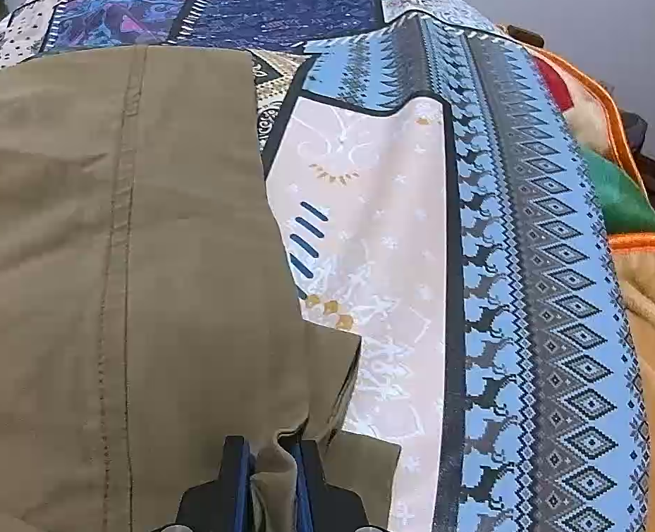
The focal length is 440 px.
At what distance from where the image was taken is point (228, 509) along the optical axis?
0.078 meters

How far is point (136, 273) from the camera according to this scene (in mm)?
131

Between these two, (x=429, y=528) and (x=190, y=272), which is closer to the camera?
(x=429, y=528)

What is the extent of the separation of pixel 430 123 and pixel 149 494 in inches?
8.47

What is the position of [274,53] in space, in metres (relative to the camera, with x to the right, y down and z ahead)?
(-0.031, -0.149, 0.276)

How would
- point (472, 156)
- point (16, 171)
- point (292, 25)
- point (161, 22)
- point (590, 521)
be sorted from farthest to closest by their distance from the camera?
point (161, 22) → point (292, 25) → point (472, 156) → point (16, 171) → point (590, 521)

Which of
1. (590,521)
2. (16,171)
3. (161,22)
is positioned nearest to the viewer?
(590,521)

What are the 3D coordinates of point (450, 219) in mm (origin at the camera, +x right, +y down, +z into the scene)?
(54, -22, 188)

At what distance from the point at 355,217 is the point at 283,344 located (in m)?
0.080

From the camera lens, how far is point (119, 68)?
0.206m

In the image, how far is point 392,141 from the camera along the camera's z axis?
0.219 metres

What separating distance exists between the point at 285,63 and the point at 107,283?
19.8cm

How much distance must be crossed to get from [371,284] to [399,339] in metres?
0.026

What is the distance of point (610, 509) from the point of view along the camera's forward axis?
0.353 feet

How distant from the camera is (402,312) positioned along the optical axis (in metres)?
0.160

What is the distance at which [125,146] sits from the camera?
0.555 ft

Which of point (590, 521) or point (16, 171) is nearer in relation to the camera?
point (590, 521)

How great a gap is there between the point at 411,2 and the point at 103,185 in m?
0.329

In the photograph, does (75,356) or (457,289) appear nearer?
(75,356)

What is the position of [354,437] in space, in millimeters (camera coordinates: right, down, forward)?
(9, 52, 125)

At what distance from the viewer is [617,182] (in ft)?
0.688

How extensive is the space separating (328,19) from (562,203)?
0.906 feet

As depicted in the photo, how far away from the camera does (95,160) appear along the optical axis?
0.159m
